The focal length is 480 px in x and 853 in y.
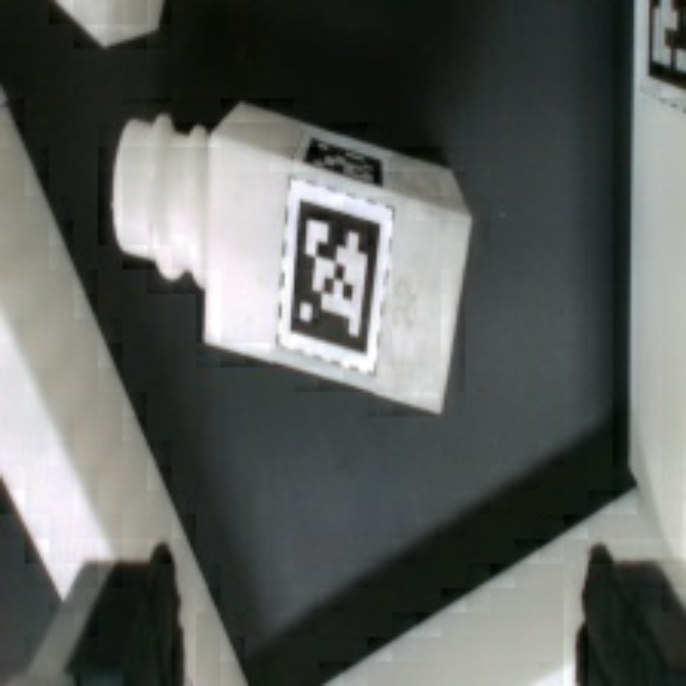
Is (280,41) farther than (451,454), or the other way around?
(451,454)

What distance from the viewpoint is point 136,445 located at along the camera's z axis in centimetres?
16.1

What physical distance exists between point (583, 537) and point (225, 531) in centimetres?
12.2

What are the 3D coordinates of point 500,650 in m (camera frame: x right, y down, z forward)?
(0.049, 0.056, 0.154)

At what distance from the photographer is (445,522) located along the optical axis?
166mm

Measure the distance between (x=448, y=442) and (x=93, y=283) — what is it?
0.117 metres

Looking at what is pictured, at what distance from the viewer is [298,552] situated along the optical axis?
0.564ft

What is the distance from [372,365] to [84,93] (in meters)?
0.095

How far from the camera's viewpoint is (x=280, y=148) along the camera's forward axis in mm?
117

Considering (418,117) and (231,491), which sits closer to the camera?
(418,117)

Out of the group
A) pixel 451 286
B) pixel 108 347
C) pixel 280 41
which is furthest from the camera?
pixel 108 347

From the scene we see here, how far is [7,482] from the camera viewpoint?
135 millimetres

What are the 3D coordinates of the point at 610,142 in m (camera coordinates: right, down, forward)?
(0.074, -0.031, 0.137)

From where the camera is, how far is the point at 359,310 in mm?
117

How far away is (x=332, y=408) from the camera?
0.159m

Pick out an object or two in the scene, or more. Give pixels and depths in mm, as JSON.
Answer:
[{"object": "leg", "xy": [292, 261], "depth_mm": 116}, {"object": "dark table", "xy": [369, 506], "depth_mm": 166}, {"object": "white strip", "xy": [62, 369], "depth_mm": 140}]

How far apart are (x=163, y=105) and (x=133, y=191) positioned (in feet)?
0.086

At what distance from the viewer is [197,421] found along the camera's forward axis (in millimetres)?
163
